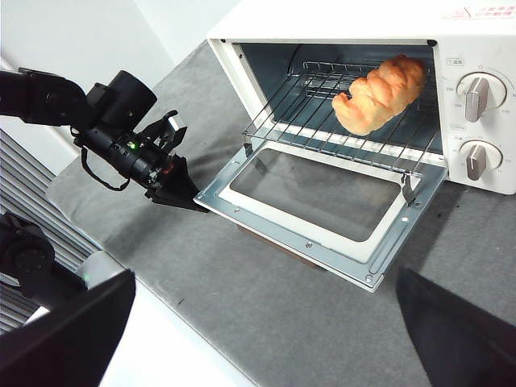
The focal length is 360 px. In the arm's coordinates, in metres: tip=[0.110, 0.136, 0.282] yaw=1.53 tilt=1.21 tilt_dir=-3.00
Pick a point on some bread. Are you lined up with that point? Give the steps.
Bread: at (379, 90)
Going straight down, the gripper lands: below the image
Error right in the image ≈ 0.071 m
Error up in the image ≈ 0.289 m
Image right, in the arm's axes = (cos(yaw), sin(yaw)) = (cos(1.53), sin(1.53)) = (0.041, 0.999)
Image up, in the arm's axes = (-sin(yaw), cos(yaw)) = (-0.999, 0.041)
Move = error right × image right + error up × image up = 0.071 × (0.041, 0.999) + 0.289 × (-0.999, 0.041) = (-0.286, 0.083) m
Target = tip + move = (0.110, 0.136) + (-0.286, 0.083) = (-0.176, 0.219) m
Distance to move = √((-0.286)² + 0.083²) = 0.298 m
Lined up (within 0.02 m)? 0.298 ≥ 0.02, so no
